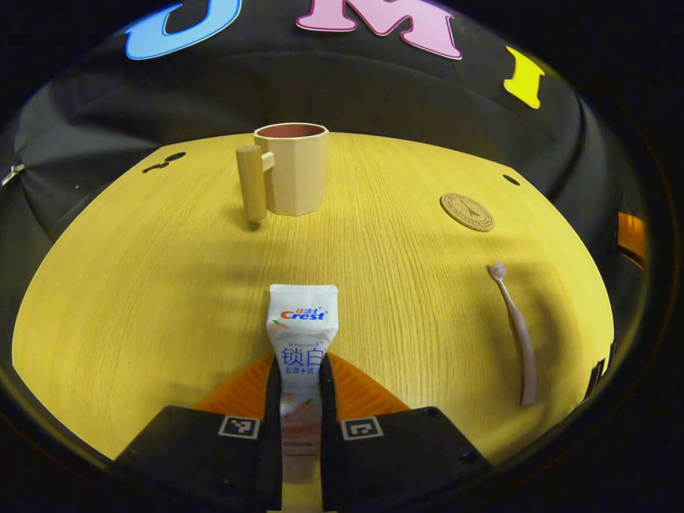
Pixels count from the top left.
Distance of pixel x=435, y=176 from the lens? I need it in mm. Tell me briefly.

Pixel x=435, y=176 sits about 368 millimeters away.

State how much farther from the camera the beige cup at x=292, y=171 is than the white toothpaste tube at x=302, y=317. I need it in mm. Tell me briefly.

That's about 66 millimeters.

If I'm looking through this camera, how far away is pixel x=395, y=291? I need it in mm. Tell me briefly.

189 millimeters from the camera.

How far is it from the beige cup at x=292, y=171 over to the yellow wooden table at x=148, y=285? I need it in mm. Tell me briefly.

Just about 183 millimeters.

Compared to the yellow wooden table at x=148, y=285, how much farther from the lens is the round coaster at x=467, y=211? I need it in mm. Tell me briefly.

The round coaster at x=467, y=211 sits 147 millimeters further back.

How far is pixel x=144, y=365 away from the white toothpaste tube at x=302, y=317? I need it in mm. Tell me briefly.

Just about 136 millimeters.

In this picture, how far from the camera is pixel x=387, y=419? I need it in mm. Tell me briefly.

66 millimeters, roughly.

